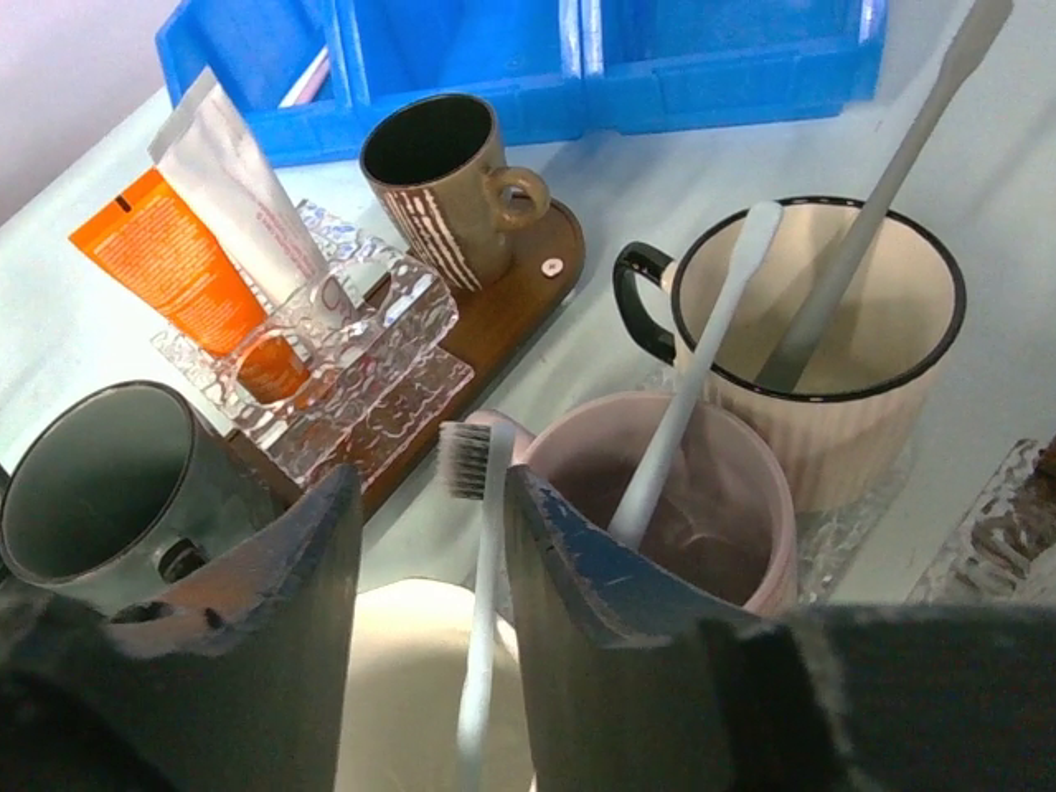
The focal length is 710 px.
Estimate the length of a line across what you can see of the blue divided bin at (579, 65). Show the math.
Real size: about 46.1 cm
Edge pixels: (167, 83), (875, 83)
Size in pixels = 875 - 167 = 708 px
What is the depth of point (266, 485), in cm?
31.5
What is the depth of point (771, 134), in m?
0.411
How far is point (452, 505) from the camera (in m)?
0.348
